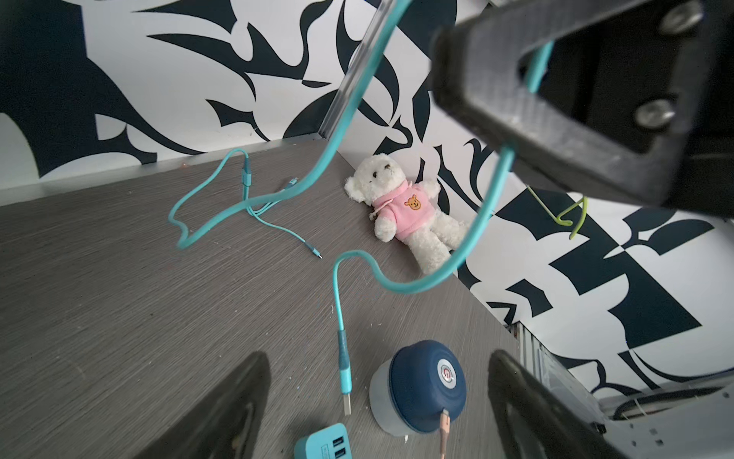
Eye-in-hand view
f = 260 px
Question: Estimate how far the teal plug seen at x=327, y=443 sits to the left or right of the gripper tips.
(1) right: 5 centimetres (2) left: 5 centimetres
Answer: (2) left: 5 centimetres

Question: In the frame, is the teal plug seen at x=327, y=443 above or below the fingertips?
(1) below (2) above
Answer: (1) below

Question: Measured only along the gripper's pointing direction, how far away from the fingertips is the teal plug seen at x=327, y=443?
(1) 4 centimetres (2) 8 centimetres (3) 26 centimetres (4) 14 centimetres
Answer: (2) 8 centimetres

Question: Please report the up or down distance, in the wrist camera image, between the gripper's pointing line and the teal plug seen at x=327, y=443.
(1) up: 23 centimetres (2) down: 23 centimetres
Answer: (2) down: 23 centimetres

